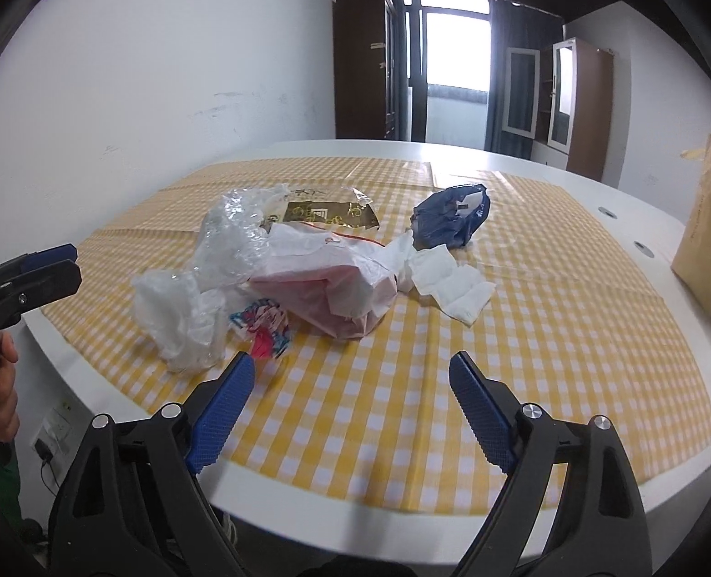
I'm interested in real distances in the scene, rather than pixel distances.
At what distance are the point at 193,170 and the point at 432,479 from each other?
1.125m

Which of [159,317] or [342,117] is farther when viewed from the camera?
[342,117]

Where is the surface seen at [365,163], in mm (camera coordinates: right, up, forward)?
(26, 333, 693)

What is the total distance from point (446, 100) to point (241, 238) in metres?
3.678

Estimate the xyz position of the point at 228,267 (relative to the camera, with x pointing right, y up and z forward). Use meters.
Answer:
(-0.098, 0.016, 0.199)

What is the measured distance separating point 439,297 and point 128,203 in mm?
891

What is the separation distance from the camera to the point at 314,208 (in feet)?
0.942

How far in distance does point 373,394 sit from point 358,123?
8.111 ft

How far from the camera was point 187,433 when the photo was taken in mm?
63

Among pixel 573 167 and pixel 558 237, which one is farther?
pixel 573 167

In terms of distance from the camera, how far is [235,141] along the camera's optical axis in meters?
1.053

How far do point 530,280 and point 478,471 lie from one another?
0.231m

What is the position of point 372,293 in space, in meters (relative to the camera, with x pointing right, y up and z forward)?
(0.012, -0.003, 0.199)

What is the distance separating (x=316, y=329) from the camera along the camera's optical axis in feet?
0.770

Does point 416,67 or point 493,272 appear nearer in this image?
point 493,272

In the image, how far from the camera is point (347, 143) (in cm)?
96.5

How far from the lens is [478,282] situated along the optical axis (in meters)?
0.272

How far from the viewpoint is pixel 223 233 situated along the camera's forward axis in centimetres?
19.8

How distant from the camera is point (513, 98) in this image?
217.5 cm

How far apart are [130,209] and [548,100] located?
10.608ft

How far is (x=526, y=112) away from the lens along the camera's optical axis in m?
2.172

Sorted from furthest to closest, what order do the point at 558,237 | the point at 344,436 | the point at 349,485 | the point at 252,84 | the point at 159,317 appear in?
the point at 252,84 > the point at 558,237 > the point at 159,317 > the point at 344,436 > the point at 349,485

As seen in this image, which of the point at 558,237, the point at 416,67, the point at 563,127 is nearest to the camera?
the point at 558,237
